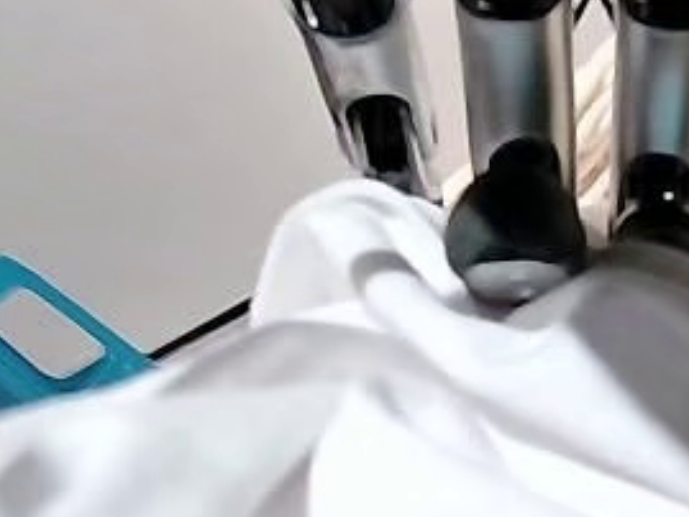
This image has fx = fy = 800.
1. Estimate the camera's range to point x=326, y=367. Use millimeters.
114 mm
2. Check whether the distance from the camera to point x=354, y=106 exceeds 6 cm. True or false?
true
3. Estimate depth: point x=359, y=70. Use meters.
0.125 m
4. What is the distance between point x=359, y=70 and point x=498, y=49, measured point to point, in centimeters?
2.2 cm
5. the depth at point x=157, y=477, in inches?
4.3 in
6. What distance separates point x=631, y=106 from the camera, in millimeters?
116 mm
